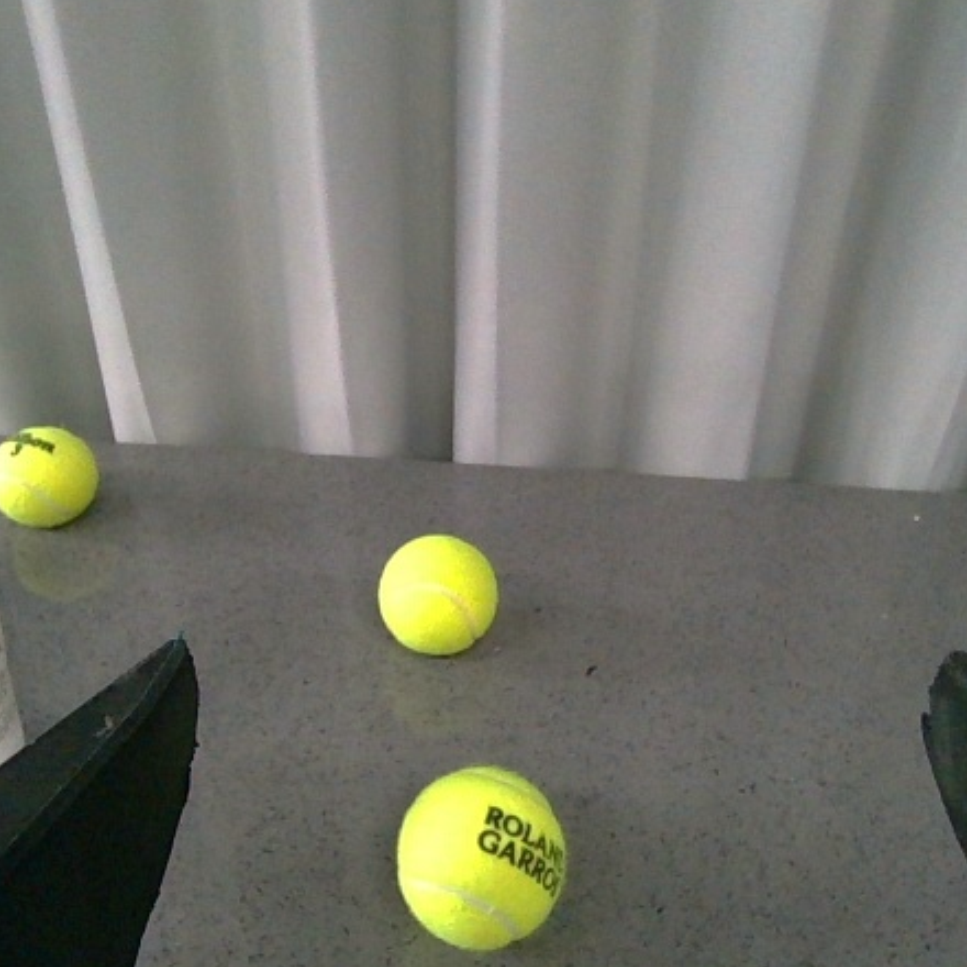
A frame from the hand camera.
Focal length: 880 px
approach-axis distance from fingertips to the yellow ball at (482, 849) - 14 cm
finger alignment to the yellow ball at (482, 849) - 1 cm to the left, 22 cm down
